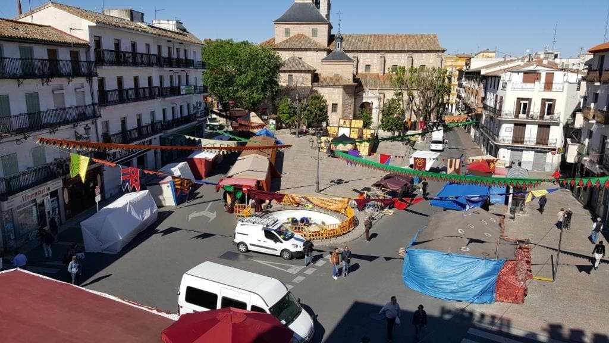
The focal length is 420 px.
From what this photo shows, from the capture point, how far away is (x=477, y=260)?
15219 mm

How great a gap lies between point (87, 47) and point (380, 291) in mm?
22016

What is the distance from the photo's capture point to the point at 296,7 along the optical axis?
67500mm

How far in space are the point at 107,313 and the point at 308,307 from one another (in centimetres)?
761

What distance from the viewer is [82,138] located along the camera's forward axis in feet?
81.5

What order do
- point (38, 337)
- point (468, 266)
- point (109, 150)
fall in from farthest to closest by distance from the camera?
point (109, 150) → point (468, 266) → point (38, 337)

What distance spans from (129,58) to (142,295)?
20828 millimetres

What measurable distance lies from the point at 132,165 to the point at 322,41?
142ft

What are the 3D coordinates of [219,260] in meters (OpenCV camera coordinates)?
(-3.74, 3.92, 18.72)

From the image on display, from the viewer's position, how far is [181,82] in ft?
132

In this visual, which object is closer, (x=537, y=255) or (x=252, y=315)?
(x=252, y=315)

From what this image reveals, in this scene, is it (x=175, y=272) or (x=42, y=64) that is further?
(x=42, y=64)

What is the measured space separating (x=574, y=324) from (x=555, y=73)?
29195mm

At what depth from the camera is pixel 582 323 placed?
46.8 ft

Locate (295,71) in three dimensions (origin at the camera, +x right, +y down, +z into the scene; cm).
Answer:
(-131, -1425, 6031)

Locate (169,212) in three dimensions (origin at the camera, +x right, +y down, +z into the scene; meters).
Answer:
(-8.09, 2.44, 25.38)

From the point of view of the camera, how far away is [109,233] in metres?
19.3

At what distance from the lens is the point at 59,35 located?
2405cm

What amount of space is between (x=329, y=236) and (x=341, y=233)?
0.82m

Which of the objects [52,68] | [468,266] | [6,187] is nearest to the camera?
[468,266]

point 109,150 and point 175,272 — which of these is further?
point 109,150

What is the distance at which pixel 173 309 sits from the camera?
14.7 metres

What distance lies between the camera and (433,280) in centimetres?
1581
